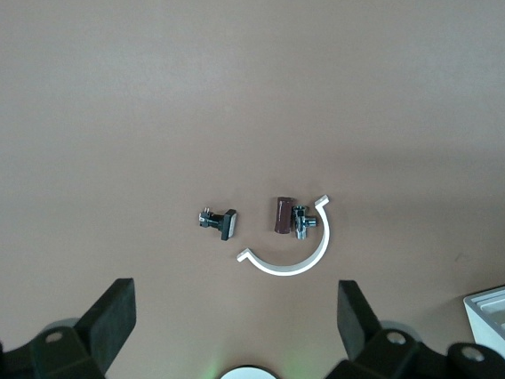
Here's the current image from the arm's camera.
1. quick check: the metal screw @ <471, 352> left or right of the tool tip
right
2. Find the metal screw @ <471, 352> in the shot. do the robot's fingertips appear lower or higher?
higher
